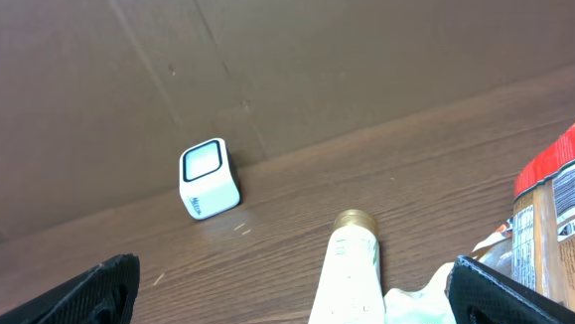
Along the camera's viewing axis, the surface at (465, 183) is 14.9 in out.
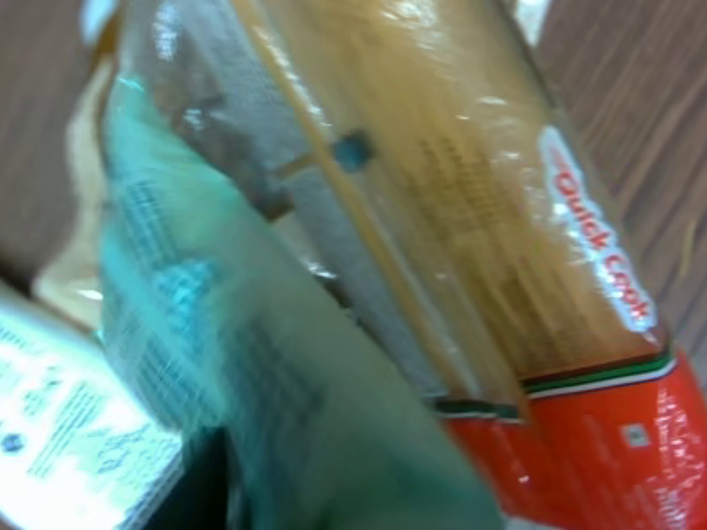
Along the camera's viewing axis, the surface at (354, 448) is 2.9 in out.
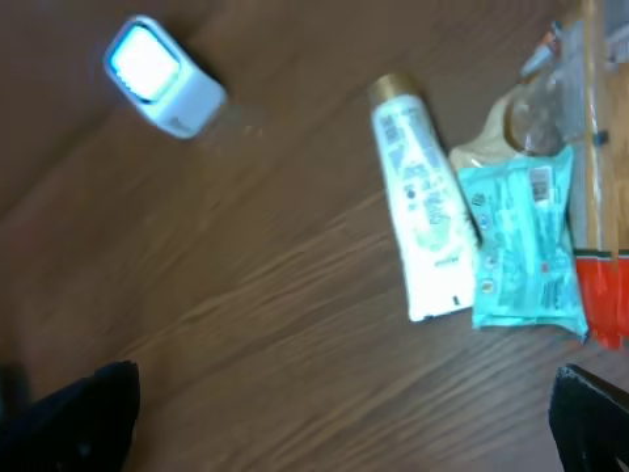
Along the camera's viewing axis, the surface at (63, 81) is 25.2 in out.
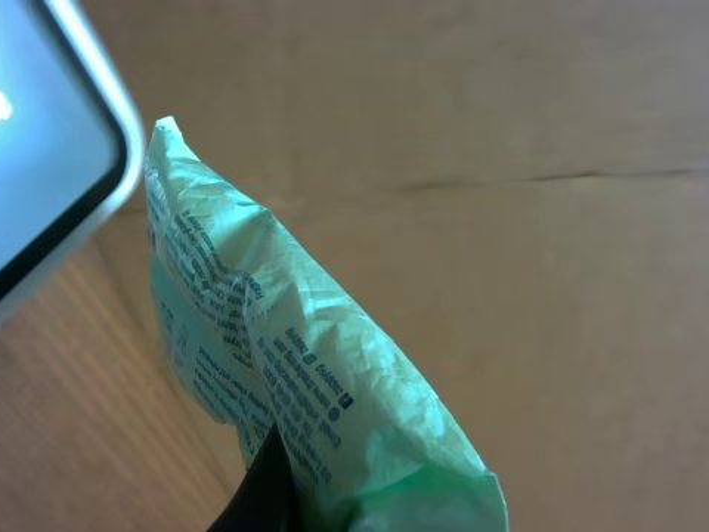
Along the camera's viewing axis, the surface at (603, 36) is 7.0 in out.
